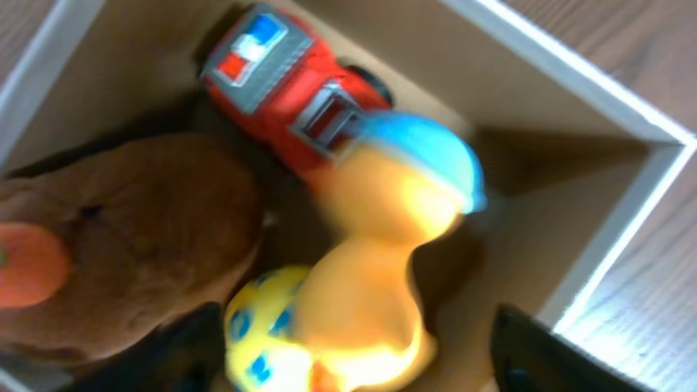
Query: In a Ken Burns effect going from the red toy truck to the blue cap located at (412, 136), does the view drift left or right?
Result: right
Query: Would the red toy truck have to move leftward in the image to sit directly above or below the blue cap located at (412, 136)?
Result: no
